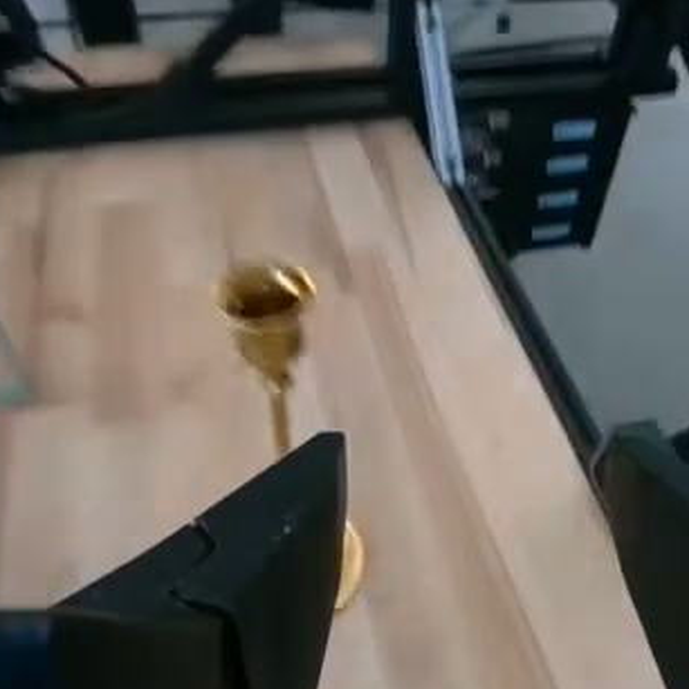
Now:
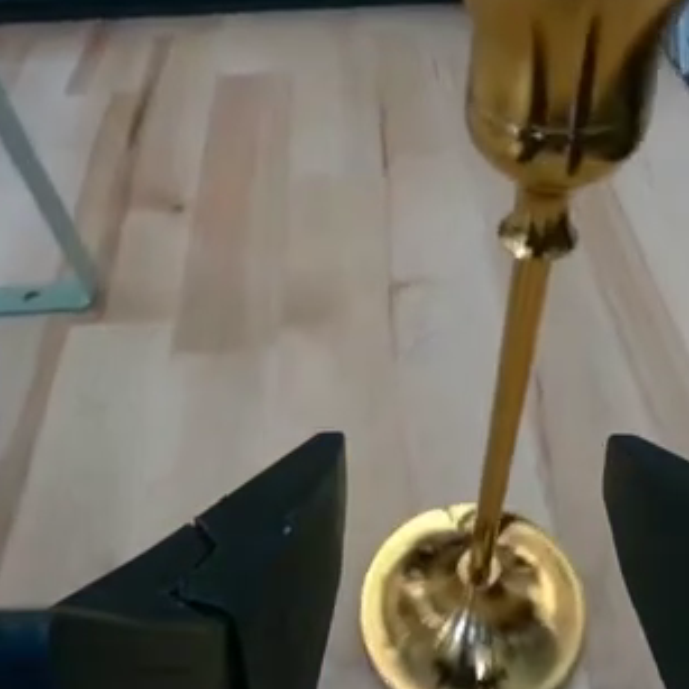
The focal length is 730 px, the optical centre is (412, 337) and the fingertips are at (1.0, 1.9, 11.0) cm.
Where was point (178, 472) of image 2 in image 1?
[109, 510]
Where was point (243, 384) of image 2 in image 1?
[144, 446]
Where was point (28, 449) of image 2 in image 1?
out of view
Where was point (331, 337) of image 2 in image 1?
[204, 407]
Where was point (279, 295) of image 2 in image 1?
[164, 378]
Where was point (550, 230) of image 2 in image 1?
[282, 378]
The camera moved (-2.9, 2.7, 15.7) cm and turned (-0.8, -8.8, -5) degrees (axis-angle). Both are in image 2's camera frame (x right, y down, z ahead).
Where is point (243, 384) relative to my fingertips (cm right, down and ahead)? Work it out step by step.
Match in image 1: (144, 446)
Lens distortion: small
With the camera's turn undone = (144, 446) rotated by (0.8, 8.8, 5) degrees = (258, 413)
Shift in y = 413 − 384 = 29 px
Pixels from centre = 413 − 337 = 76 px
Depth = (focal length × move down − pixels from centre × move ahead) ÷ shift = (730 × 2.7 − 76 × 15.7) ÷ 29 = (1971 − 1193.2) ÷ 29 = 777.8 ÷ 29 = 26.8 cm
Right of the camera = (x − centre x) × depth ÷ focal length = (243 − 412) × 26.8 ÷ 730 = -6.2 cm
Down from the camera = (y − centre y) × depth ÷ focal length = (384 − 337) × 26.8 ÷ 730 = 1.7 cm
Offset = (right, down, depth) − fingertips = (-6.2, 1.7, 26.8) − (1.0, 1.9, 11.0) = (-7.2, -0.2, 15.8) cm
Between the fingers? no
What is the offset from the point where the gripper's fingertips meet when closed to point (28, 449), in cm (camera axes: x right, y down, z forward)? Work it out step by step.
Match in image 1: out of view, so can't triangulate
Estimated depth ≈ 24.7 cm
Right of the camera = (x − centre x) × depth ÷ focal length = (28 − 412) × 24.7 ÷ 730 = -13.0 cm
Down from the camera = (y − centre y) × depth ÷ focal length = (449 − 337) × 24.7 ÷ 730 = 3.8 cm
Offset = (right, down, depth) − fingertips = (-13.0, 3.8, 24.7) − (1.0, 1.9, 11.0) = (-14.0, 1.9, 13.7) cm
Between the fingers? no
